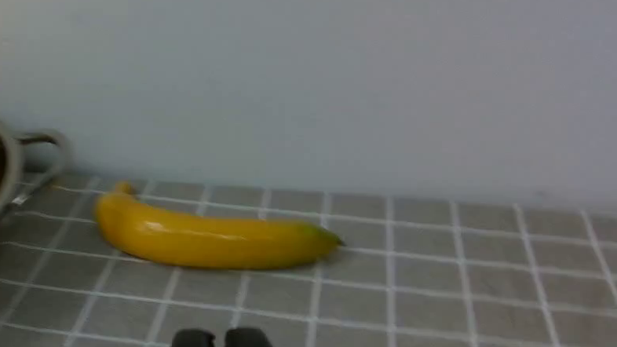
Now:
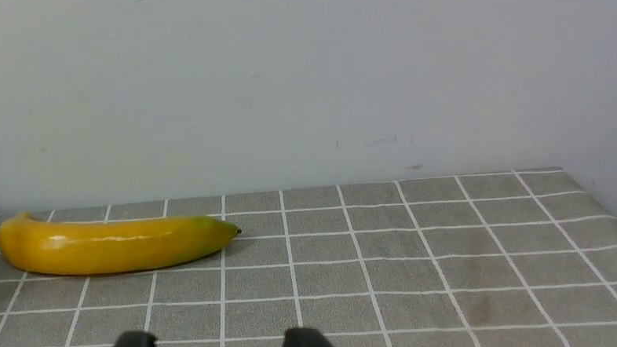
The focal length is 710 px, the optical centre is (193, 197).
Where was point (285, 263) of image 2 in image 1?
[384, 286]
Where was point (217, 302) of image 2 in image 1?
[307, 319]
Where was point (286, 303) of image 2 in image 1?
[379, 333]
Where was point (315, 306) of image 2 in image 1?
[409, 341]
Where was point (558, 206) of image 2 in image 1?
out of view
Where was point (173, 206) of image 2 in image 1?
[274, 198]
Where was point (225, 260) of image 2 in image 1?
[321, 271]
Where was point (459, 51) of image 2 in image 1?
[615, 78]
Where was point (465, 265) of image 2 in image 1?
[579, 322]
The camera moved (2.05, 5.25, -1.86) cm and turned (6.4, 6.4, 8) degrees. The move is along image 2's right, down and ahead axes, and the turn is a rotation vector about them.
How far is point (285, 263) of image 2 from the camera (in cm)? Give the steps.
Match in image 1: (384, 286)
Lens distortion: small
With the camera's turn undone = (384, 286) rotated by (-6.4, -6.4, -8) degrees = (320, 343)
Parallax in y = 343 - 263 = 80 px
Pixels from centre = 343 - 197 = 146 px
Depth = (focal length * move down - pixels from centre * move ahead) / parallax = (710 * 5.25 - 146 * (-1.86)) / 80 = (3727.5 - (-271.56)) / 80 = 3999.06 / 80 = 50.0 cm
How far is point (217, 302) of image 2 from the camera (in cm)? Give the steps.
Match in image 1: (307, 319)
Lens distortion: small
With the camera's turn undone = (307, 319) rotated by (-6.4, -6.4, -8) degrees = (250, 388)
Parallax in y = 388 - 302 = 86 px
Pixels from centre = 388 - 197 = 191 px
Depth = (focal length * move down - pixels from centre * move ahead) / parallax = (710 * 5.25 - 191 * (-1.86)) / 86 = (3727.5 - (-355.26)) / 86 = 4082.76 / 86 = 47.5 cm
